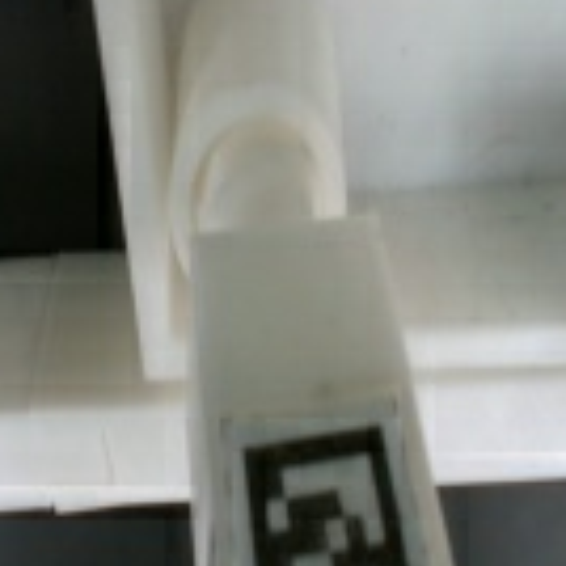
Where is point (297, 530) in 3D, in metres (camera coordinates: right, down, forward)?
(0.002, 0.019, 0.089)

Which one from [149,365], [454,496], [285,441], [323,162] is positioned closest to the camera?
[285,441]

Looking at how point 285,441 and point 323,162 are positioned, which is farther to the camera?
point 323,162

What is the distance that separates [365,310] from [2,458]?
9.7cm

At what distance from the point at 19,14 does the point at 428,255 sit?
9.5 centimetres

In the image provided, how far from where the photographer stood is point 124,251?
0.557 ft

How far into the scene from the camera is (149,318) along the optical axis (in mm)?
138

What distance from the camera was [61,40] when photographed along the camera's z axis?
0.145m

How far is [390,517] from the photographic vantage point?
0.297ft

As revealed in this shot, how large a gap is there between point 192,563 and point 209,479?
143 millimetres

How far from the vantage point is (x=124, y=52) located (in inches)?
4.62

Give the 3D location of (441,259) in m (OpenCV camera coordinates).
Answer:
(0.035, -0.003, 0.152)

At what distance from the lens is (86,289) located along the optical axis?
165mm

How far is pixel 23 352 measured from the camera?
0.157 metres

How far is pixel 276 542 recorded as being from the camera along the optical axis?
0.288 ft

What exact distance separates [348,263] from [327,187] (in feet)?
0.064

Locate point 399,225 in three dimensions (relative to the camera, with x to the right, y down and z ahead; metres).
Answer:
(0.027, -0.007, 0.157)

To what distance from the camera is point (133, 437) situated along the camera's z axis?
154 mm

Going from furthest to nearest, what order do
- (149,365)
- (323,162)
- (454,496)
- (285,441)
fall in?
1. (454,496)
2. (149,365)
3. (323,162)
4. (285,441)

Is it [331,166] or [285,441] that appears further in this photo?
[331,166]

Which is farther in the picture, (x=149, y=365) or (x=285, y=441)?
(x=149, y=365)

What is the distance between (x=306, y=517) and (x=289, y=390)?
1.2 cm
